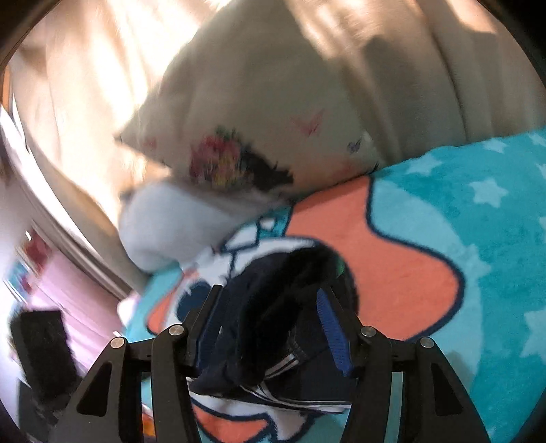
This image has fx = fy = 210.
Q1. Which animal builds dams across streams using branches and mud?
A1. A beaver

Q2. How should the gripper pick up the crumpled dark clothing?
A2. Pinch a raised fold of the fabric and lift it slowly so it doesn't drag the bedding along.

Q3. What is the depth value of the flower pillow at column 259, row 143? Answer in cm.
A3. Around 24.2 cm.

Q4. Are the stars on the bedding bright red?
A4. No, the stars on the bedding are a pale blue.

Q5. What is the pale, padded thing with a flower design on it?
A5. A pillow

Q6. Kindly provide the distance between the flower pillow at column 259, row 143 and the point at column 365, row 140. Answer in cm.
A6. Best guess: 15.3 cm.

